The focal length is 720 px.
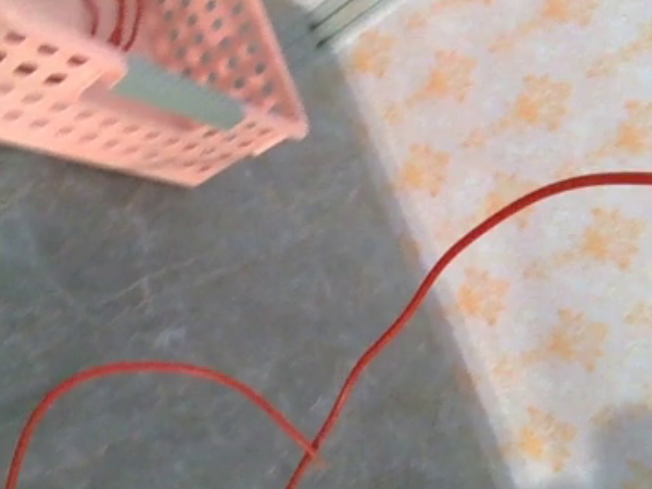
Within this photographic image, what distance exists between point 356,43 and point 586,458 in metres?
0.479

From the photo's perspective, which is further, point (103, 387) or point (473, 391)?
point (473, 391)

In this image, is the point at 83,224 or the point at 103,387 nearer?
the point at 103,387

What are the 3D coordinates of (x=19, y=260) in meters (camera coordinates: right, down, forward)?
(-0.134, 0.007, 0.302)

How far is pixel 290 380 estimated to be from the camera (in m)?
0.437

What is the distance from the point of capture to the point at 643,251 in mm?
652

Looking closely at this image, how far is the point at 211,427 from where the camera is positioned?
357mm

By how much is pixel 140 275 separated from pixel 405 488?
248 millimetres

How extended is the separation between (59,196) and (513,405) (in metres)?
0.494

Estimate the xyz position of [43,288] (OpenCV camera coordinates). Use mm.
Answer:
(-125, 19, 307)

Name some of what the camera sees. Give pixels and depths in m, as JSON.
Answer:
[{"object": "pink basket", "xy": [129, 112], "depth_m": 0.334}]

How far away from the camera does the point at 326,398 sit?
462 mm

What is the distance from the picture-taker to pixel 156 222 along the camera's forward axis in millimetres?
398

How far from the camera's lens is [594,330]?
0.664m

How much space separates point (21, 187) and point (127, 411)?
0.115m

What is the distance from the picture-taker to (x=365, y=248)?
0.624 meters

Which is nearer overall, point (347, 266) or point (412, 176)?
point (347, 266)

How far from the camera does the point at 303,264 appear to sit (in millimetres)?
519
